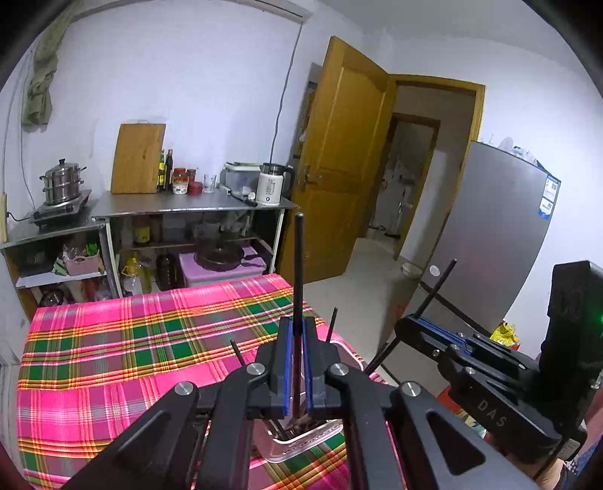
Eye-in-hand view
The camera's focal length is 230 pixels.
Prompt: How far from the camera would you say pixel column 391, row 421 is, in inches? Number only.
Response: 2.5

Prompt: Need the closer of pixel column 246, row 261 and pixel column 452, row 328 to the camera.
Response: pixel column 452, row 328

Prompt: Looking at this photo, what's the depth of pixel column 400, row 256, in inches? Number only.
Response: 119.6

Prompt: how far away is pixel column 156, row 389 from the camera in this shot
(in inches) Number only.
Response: 11.7

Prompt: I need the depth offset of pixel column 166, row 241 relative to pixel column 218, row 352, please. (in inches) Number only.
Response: 36.4

